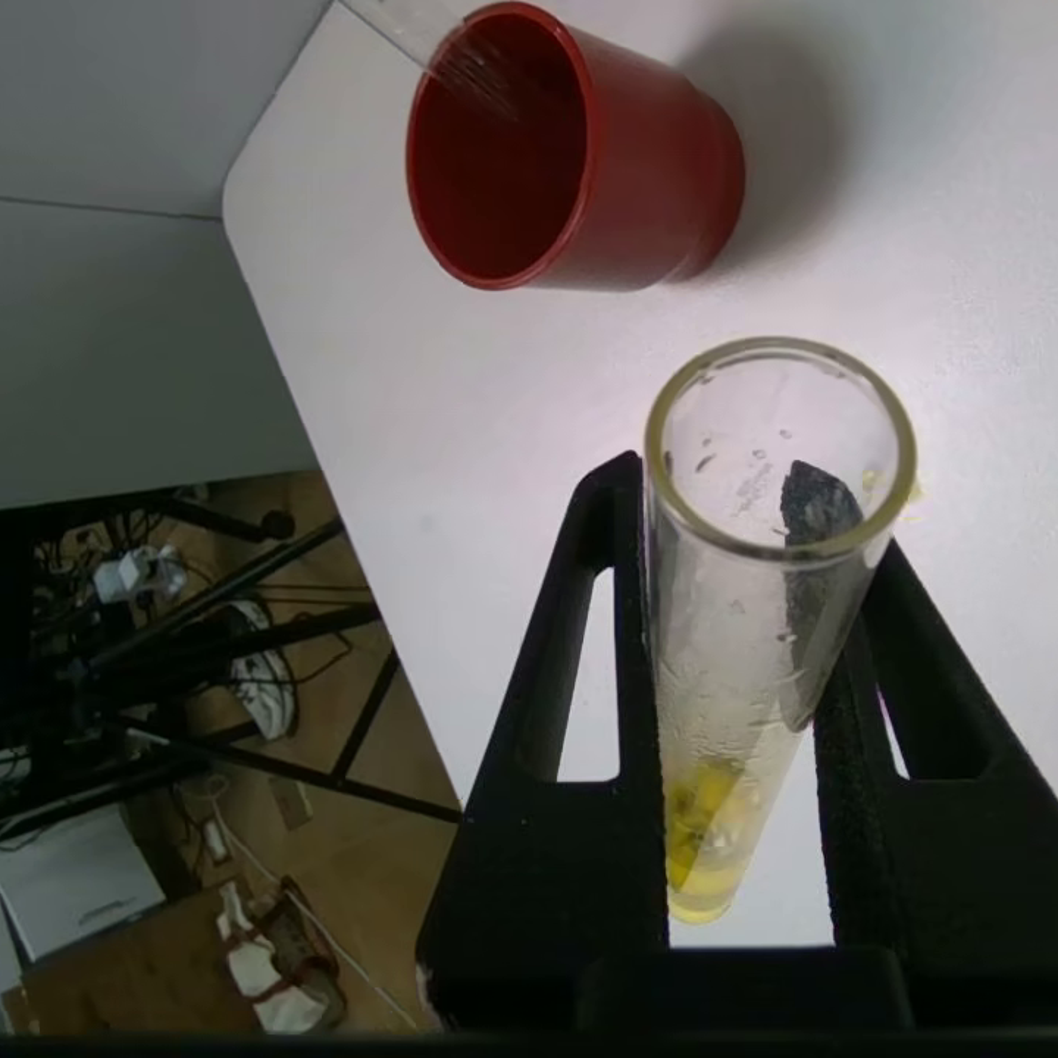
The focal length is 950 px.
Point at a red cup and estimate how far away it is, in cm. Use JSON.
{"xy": [634, 163], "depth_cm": 27.5}
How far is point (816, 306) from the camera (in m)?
0.33
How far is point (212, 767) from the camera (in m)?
2.37
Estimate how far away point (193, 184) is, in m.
0.53
